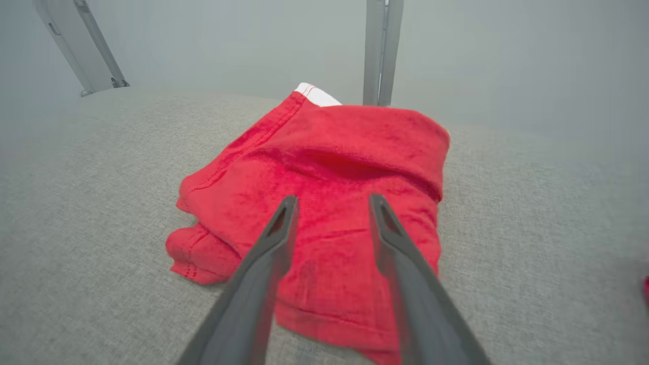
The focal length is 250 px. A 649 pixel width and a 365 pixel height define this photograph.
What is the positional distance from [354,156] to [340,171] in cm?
1.6

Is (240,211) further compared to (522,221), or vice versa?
(522,221)

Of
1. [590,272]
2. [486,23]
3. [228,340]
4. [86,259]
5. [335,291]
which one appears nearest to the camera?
[228,340]

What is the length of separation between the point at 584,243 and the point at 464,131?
0.17 metres

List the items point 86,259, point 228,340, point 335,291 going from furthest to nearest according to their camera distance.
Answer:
point 86,259
point 335,291
point 228,340

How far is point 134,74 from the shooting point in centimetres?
93.8

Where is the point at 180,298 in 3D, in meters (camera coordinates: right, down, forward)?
(-0.088, 0.072, 0.151)

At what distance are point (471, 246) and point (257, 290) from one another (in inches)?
6.08

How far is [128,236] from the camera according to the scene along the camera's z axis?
18.8cm

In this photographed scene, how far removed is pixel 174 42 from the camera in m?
0.77

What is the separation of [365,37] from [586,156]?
0.46 m

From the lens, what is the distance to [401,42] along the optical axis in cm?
54.0

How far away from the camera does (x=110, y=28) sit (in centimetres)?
84.2

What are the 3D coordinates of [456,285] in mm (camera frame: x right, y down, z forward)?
(78, 62, 149)

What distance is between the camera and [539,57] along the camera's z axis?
456 mm

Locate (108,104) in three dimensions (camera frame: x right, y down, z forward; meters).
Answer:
(-0.366, -0.129, 0.414)

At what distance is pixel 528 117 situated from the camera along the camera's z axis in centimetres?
52.4

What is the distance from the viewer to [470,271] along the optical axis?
0.15 meters

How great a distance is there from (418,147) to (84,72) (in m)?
1.25

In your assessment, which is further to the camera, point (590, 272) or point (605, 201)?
point (605, 201)

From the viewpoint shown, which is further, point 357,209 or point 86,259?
point 86,259

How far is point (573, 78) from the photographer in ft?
1.49

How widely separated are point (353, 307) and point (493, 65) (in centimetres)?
57.6
